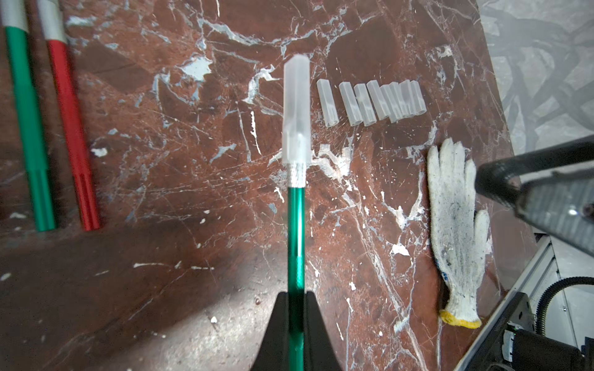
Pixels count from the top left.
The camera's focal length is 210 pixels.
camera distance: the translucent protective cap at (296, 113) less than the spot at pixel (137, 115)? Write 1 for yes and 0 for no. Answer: 1
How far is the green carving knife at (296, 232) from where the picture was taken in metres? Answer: 0.088
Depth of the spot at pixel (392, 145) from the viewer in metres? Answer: 0.238
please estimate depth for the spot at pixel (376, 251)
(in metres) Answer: 0.206
